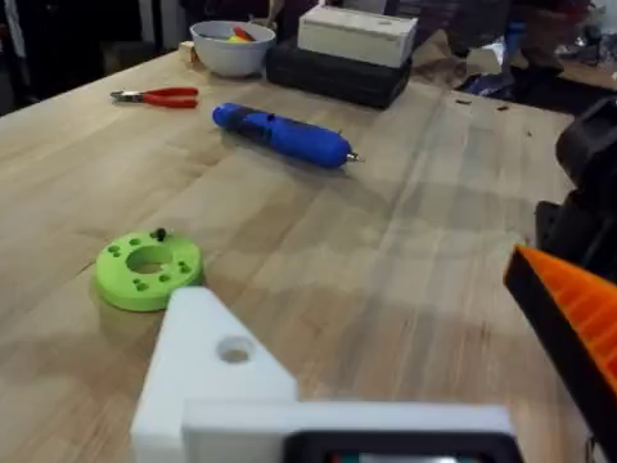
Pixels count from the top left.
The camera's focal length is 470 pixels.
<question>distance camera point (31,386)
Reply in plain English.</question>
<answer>Judging by eye, point (31,386) is 31 cm from the camera.</answer>
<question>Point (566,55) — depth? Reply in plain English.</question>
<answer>In camera coordinates, point (566,55) has a depth of 144 cm.</answer>
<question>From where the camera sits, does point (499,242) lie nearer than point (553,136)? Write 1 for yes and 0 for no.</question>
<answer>1</answer>
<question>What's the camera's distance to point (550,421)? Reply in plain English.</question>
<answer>Point (550,421) is at a depth of 33 cm.</answer>
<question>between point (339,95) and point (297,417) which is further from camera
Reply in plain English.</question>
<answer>Out of point (339,95) and point (297,417), the one further from the camera is point (339,95).</answer>
